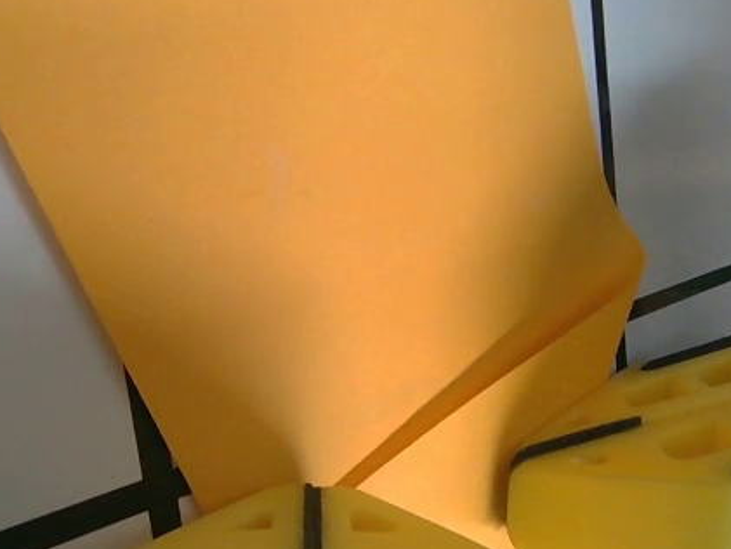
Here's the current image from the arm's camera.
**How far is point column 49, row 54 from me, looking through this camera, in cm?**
~7.1 cm

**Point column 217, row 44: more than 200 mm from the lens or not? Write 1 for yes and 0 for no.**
0

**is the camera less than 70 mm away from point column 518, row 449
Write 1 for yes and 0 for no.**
0

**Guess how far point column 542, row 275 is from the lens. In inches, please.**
~5.0 in

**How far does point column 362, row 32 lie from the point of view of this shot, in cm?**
~9.9 cm

